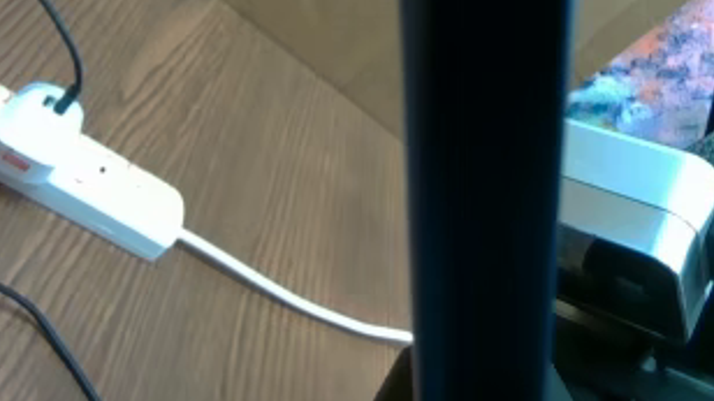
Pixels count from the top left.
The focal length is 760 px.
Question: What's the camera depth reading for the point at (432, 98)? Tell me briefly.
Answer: About 1.9 inches from the camera.

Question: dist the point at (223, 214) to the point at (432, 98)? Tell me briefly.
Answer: Somewhere around 26.1 inches.

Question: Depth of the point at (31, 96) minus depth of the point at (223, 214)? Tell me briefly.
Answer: About -6.0 inches.

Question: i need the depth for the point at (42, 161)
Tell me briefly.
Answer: I'd say 21.1 inches.

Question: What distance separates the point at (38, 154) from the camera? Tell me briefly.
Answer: 21.1 inches or so.

